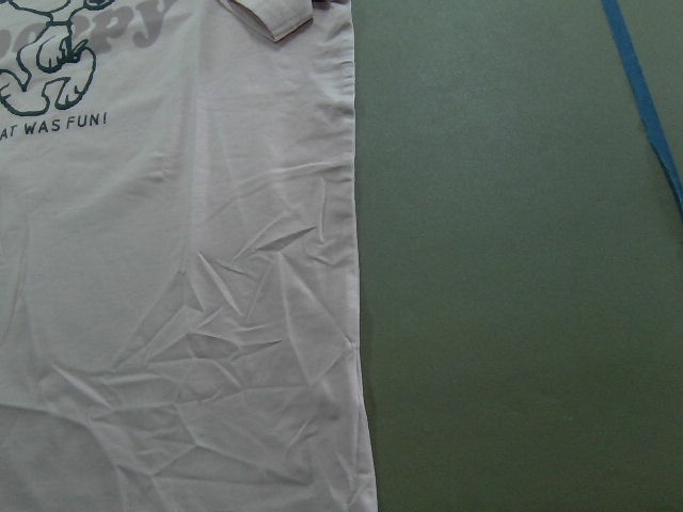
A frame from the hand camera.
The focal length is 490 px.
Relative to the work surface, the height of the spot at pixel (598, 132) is 0.000 meters.
